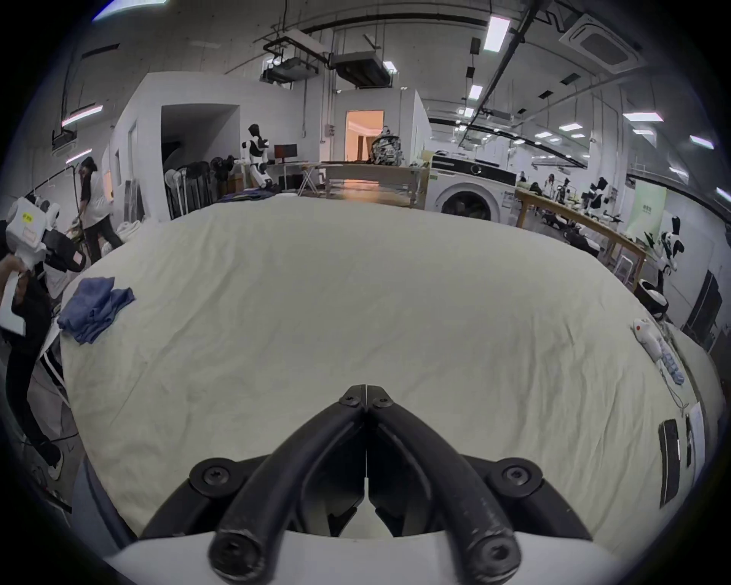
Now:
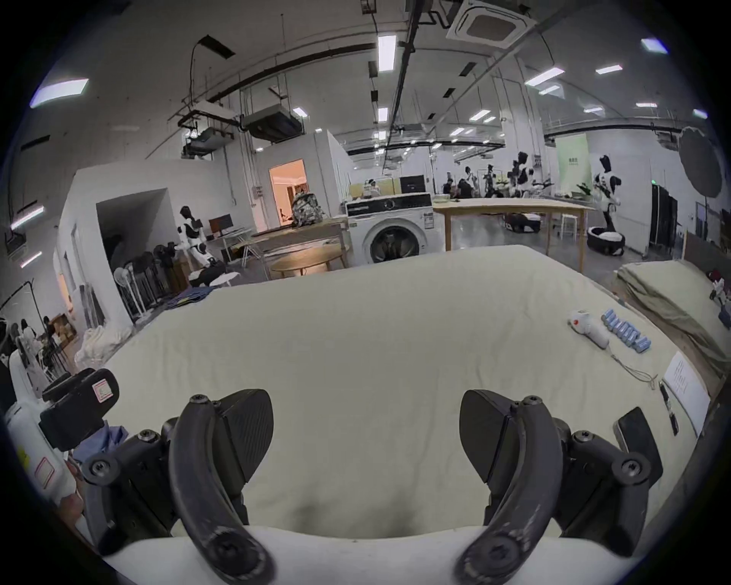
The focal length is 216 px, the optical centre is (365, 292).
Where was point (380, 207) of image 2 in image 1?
[465, 169]
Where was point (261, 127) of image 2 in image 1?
[349, 69]
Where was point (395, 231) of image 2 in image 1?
[468, 200]
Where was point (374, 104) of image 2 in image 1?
[469, 80]
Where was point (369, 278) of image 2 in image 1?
[450, 223]
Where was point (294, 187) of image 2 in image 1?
[365, 138]
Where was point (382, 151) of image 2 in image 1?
[462, 128]
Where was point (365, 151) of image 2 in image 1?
[446, 123]
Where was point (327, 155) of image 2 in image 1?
[410, 114]
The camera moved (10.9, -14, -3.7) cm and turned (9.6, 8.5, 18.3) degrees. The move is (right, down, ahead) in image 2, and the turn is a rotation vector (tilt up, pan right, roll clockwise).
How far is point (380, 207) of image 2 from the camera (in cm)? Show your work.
In image 1: (465, 169)
Lens distortion: too large to triangulate
Depth by eye ~ 134.2 cm
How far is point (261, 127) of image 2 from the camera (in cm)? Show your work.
In image 1: (349, 69)
Lens distortion: too large to triangulate
Depth by eye ~ 381.0 cm
